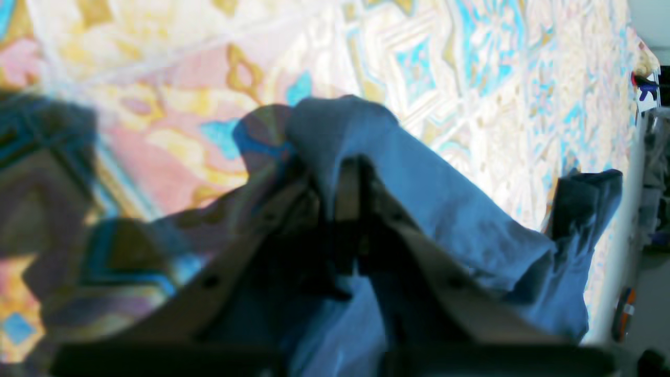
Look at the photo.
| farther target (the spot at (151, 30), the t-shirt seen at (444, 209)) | t-shirt seen at (444, 209) |
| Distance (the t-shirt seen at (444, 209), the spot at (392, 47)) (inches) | 3.7 |
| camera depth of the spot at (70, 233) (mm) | 72 |
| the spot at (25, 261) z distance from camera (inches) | 2.6 |
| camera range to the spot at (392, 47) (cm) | 13.5 |
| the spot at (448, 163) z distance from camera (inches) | 6.5 |
